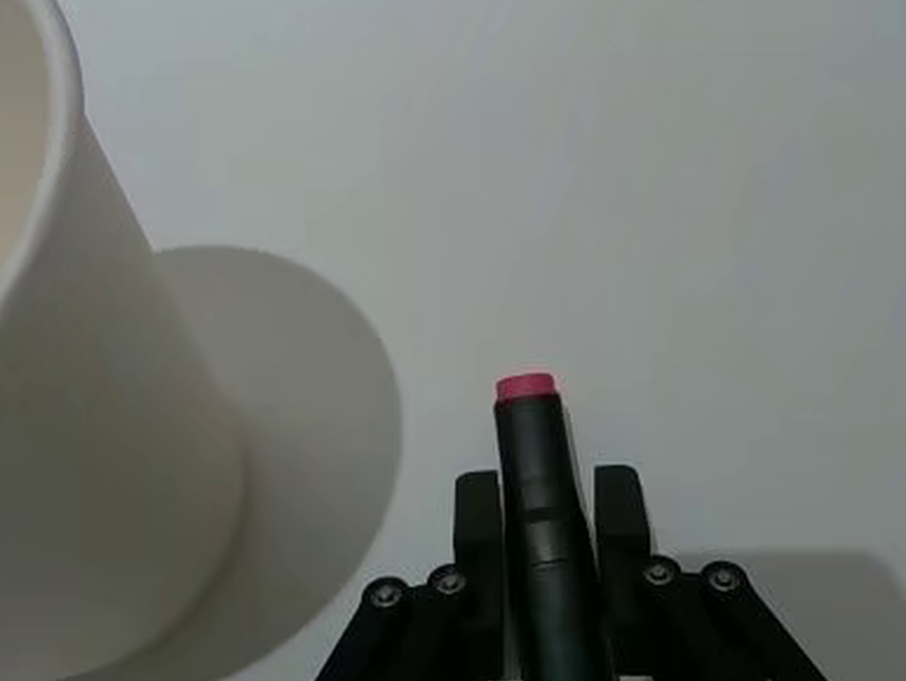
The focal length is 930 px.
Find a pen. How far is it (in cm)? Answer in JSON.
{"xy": [543, 529], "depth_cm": 15.0}
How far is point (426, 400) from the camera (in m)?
0.194
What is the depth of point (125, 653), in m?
0.162
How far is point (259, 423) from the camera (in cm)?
19.2
